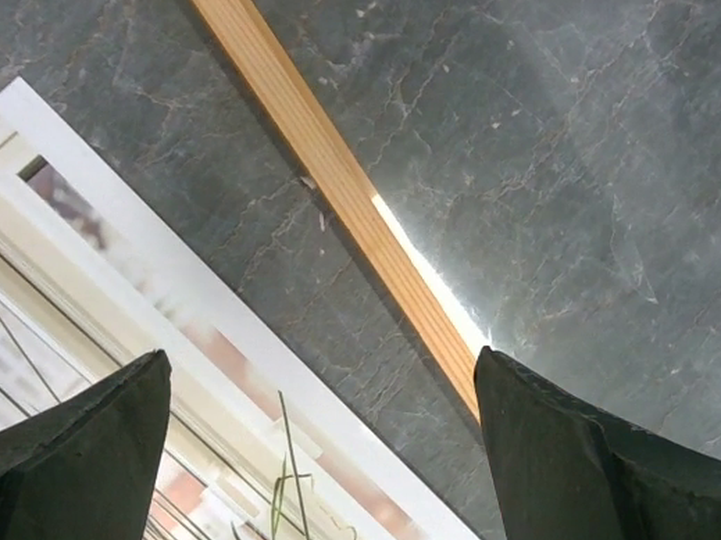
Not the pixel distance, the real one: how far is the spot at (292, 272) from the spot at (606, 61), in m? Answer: 0.168
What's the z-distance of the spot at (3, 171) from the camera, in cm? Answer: 23.4
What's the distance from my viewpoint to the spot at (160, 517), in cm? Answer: 25.7
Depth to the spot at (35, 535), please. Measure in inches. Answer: 3.0
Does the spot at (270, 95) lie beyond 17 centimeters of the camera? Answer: Yes.
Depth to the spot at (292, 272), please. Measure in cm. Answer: 26.4
